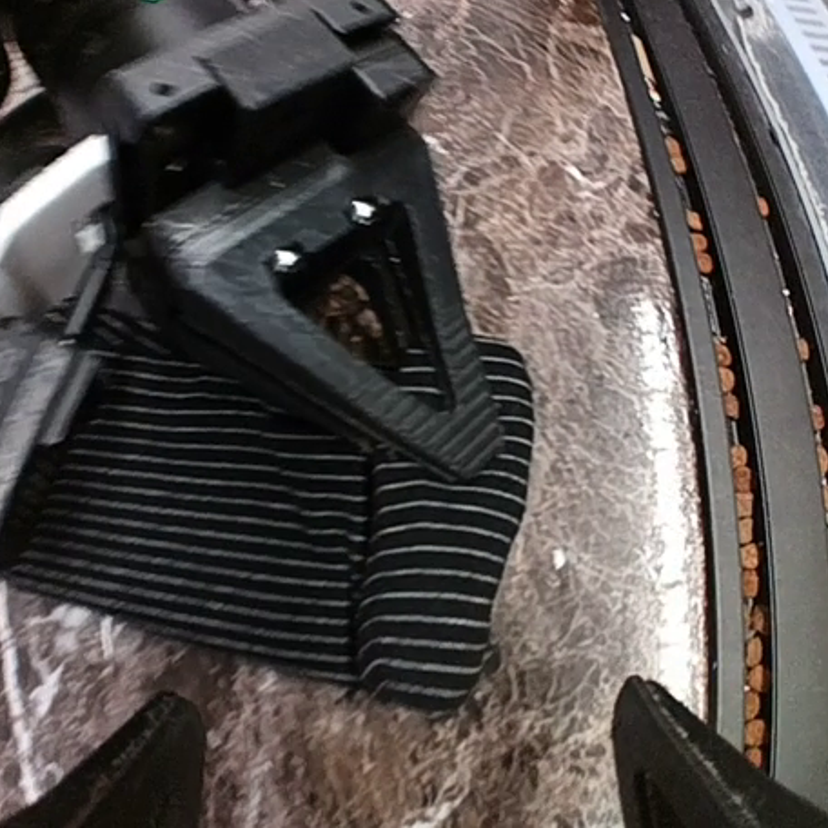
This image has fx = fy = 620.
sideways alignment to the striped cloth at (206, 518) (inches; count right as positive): -2
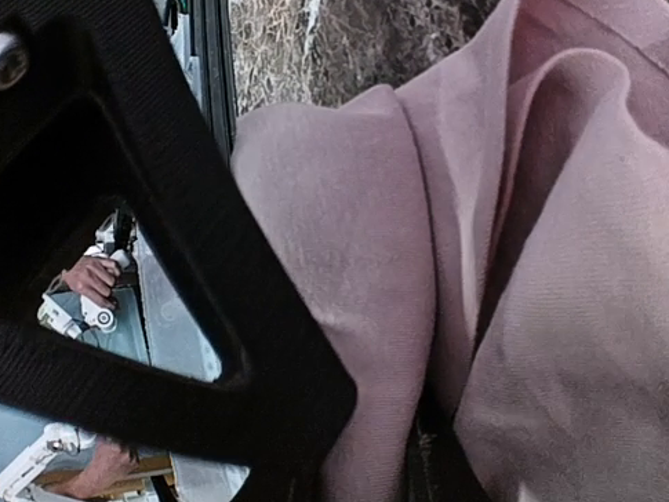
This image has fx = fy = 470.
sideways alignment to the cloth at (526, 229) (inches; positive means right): +1
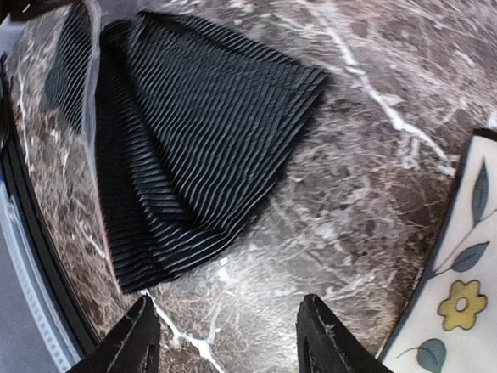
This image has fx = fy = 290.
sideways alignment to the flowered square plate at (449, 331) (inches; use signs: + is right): +5
